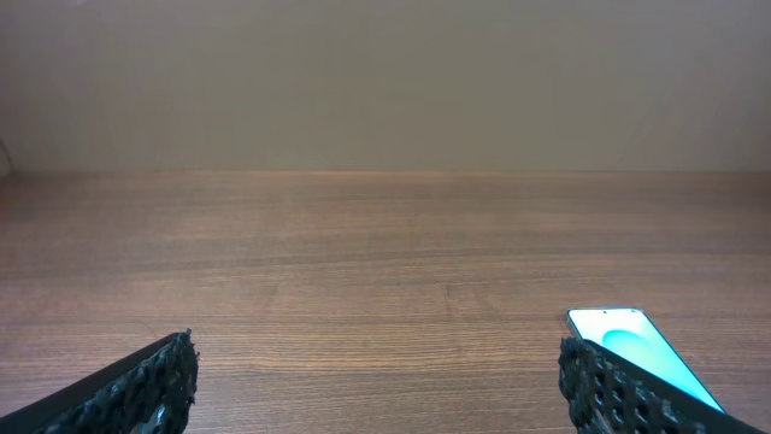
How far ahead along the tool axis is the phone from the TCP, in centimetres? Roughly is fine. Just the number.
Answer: 18
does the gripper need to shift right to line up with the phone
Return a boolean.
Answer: True
